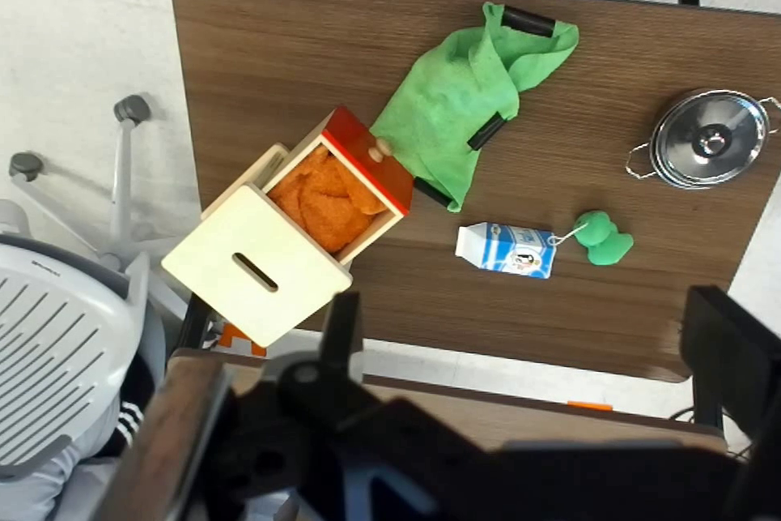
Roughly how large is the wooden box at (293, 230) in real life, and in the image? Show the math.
Physical span ≈ 26.7 cm
Edges: (216, 309), (382, 142)
Span in the image = √((382 - 216)² + (309 - 142)²) = 235 px
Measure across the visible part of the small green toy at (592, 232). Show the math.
Physical span ≈ 6.5 cm
Edges: (577, 218), (621, 258)
Span in the image = √((621 - 577)² + (258 - 218)²) = 59 px
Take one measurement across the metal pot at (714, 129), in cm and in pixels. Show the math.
Physical span ≈ 9.6 cm
Edges: (671, 107), (742, 171)
Span in the image = √((742 - 671)² + (171 - 107)²) = 96 px
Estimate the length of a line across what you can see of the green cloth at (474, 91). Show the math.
Physical span ≈ 10.8 cm
Edges: (423, 54), (512, 118)
Span in the image = √((512 - 423)² + (118 - 54)²) = 110 px
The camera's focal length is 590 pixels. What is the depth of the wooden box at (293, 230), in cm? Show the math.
Distance = focal length × physical span / span in the image = 590 × 26.7 / 235 = 67.0 cm
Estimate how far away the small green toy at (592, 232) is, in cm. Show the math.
Distance = focal length × physical span / span in the image = 590 × 6.5 / 59 = 65.0 cm
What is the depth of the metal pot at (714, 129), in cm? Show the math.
Distance = focal length × physical span / span in the image = 590 × 9.6 / 96 = 59.0 cm
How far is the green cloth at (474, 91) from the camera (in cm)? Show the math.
Distance = focal length × physical span / span in the image = 590 × 10.8 / 110 = 57.9 cm
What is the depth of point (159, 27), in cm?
135.7
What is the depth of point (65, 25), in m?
1.382
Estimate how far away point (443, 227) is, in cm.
70.1
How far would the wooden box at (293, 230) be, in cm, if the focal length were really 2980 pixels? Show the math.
Distance = focal length × physical span / span in the image = 2980 × 26.7 / 235 = 338.6 cm
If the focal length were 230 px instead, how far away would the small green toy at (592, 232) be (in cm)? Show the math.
Distance = focal length × physical span / span in the image = 230 × 6.5 / 59 = 25.3 cm
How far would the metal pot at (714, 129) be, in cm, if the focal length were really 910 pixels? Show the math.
Distance = focal length × physical span / span in the image = 910 × 9.6 / 96 = 91.0 cm
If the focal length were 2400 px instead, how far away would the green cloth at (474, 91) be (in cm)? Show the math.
Distance = focal length × physical span / span in the image = 2400 × 10.8 / 110 = 235.6 cm
